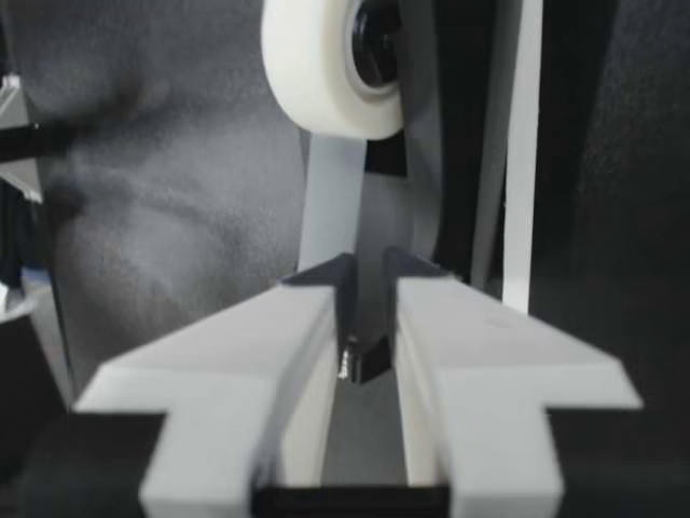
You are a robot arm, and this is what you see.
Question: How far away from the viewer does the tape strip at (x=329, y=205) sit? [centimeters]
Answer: 19.1 centimetres

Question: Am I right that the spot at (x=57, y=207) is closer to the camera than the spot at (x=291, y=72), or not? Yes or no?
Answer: no

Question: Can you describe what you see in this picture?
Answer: Two white gripper fingers with dark tips point toward a pale strip hanging from a white roll of tape, with dark grey and black surfaces around it.

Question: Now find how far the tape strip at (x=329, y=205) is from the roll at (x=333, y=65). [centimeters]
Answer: 4.0 centimetres

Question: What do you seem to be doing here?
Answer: Reaching for a strip of tape

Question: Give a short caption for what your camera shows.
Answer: Gripper near a hanging tape strip

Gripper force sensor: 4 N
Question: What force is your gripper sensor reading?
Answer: My gripper force sensor reads 4 N.

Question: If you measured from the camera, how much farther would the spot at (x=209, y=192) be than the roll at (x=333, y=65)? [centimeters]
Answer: 14.5 centimetres

